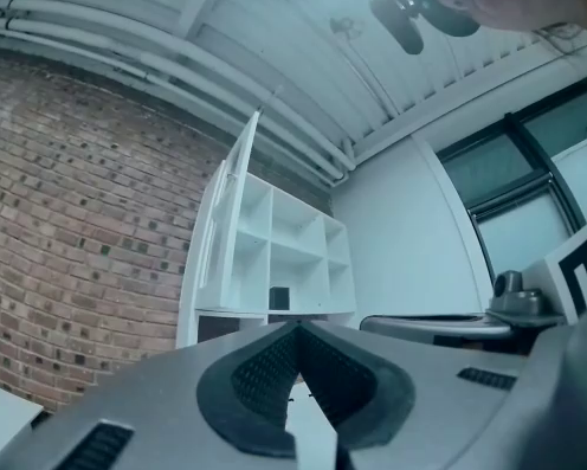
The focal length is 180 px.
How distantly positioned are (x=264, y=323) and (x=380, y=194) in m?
1.47

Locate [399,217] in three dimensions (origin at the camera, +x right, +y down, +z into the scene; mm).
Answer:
(878, -147, 1351)

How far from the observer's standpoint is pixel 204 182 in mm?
1011

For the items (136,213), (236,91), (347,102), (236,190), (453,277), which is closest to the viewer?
(236,190)

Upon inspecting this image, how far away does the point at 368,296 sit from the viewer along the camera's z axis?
4.477ft

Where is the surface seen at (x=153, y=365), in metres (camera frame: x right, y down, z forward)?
(-0.056, 0.052, 0.051)

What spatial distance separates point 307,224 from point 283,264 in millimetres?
332

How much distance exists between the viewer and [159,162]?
83.9cm

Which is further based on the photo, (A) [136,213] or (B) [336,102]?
(B) [336,102]

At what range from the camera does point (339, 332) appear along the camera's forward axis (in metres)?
0.09

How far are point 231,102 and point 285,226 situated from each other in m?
0.96

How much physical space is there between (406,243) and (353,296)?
600 mm

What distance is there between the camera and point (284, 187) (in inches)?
60.12

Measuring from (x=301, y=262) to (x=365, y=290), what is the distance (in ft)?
2.24

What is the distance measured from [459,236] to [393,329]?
53.96 inches

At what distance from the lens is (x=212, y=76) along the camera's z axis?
1.07 meters

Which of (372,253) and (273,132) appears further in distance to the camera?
(372,253)

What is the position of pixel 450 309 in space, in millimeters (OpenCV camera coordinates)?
(1019, 489, 891)

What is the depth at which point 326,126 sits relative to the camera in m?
1.62

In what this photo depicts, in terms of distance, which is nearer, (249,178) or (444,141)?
(249,178)

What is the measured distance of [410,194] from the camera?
132.3 centimetres

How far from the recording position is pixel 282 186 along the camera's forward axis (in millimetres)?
1513

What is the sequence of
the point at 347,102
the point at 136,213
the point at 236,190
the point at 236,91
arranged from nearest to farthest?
the point at 236,190 < the point at 136,213 < the point at 236,91 < the point at 347,102
